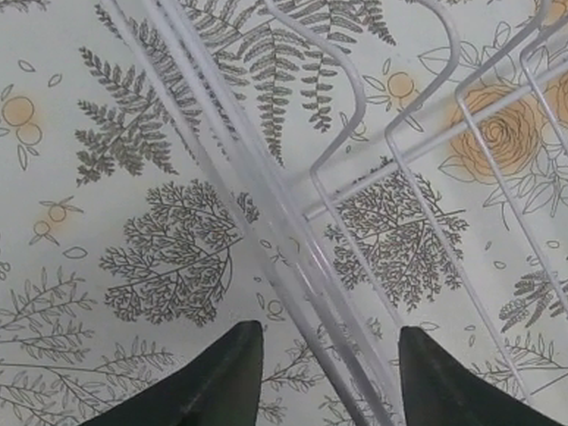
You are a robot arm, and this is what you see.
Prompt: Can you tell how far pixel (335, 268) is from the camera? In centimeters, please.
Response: 24.1 cm

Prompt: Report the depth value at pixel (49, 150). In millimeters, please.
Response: 245 mm

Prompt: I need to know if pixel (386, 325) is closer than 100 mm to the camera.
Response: No

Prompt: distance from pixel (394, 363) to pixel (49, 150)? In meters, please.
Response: 0.168 m

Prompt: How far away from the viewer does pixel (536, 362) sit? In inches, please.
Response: 9.3 in

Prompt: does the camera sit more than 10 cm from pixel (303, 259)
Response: Yes

